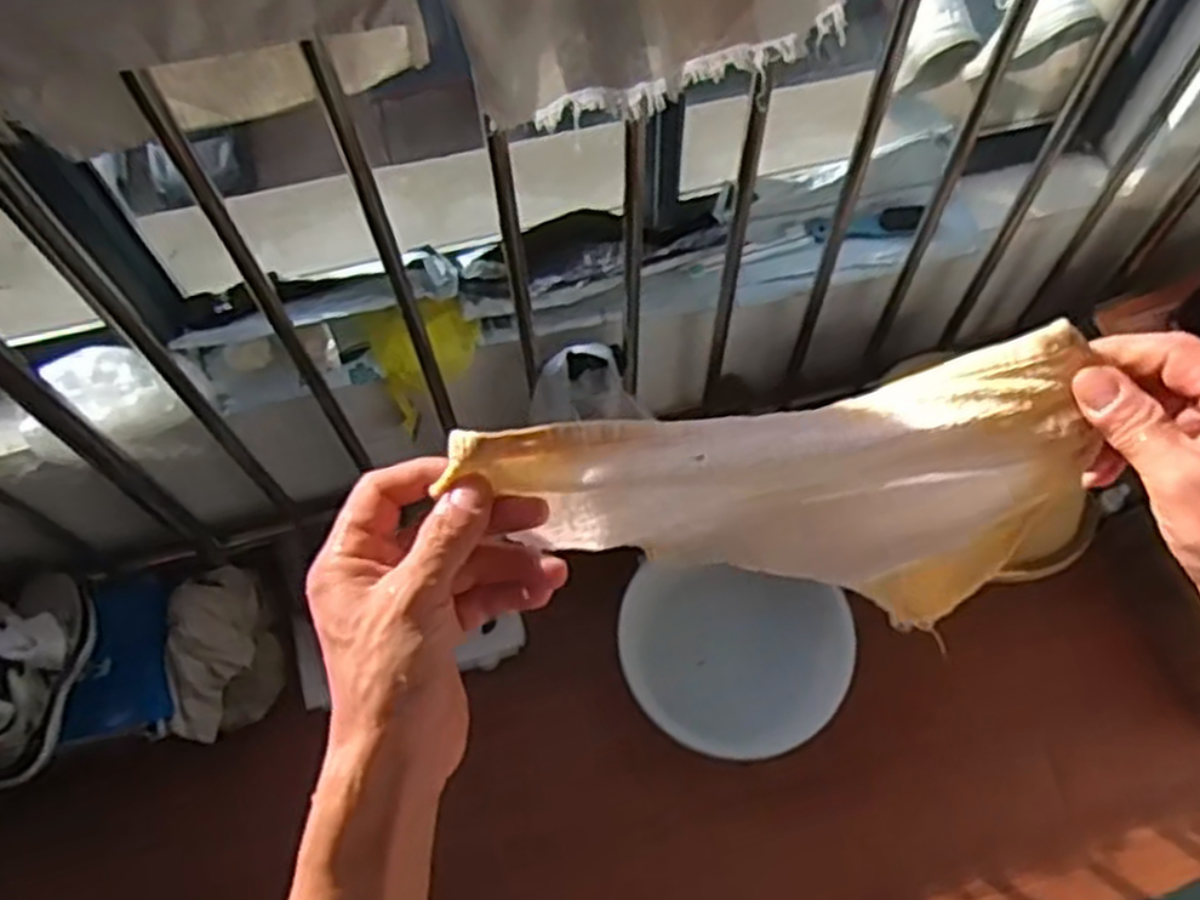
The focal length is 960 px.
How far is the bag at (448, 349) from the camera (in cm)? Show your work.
Opposite edges: (365, 318), (418, 432)
Real span ≈ 16.5 cm
Span in pixels = √((418 − 365)² + (432 − 318)²) = 126 px
Depth = focal length × real span / span in pixels = 960 × 16.5 / 126 = 125.7 cm
